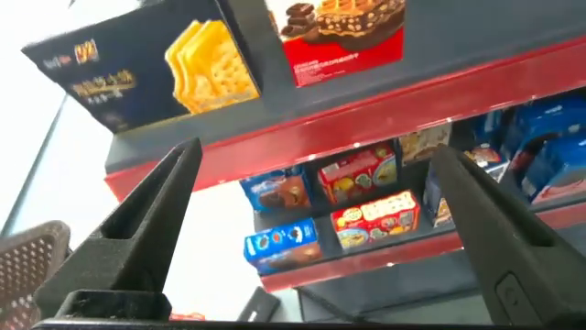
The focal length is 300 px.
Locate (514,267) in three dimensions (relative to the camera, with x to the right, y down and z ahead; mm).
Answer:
(55, 24, 73)

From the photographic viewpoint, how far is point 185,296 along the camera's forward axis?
1129 mm

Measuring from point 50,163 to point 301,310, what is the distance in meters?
1.786

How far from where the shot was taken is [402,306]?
0.872 m

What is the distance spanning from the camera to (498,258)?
0.079m

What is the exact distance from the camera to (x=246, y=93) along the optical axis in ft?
0.891

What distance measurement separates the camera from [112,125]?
0.290 metres

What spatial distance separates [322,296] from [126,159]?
0.815m

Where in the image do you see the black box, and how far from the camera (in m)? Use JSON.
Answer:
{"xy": [146, 64], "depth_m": 0.239}

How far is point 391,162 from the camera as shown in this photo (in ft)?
1.890

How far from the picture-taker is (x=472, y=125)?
60.7cm

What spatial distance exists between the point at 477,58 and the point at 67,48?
319mm

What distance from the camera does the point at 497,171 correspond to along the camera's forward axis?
0.453 m

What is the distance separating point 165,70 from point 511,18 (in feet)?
0.969

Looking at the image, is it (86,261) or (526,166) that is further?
(526,166)

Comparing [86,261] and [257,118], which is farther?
[257,118]

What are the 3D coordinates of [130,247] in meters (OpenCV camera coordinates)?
(-0.040, 0.019, 0.073)

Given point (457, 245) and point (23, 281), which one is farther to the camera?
point (457, 245)
